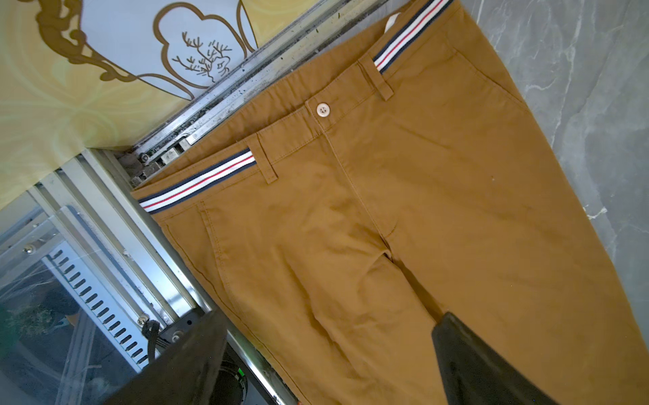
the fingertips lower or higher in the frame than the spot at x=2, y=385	Higher.
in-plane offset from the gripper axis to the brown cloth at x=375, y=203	6.3 cm right, then 4.8 cm down.
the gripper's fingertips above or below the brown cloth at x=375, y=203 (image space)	Below.
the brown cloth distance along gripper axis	19.0 cm.
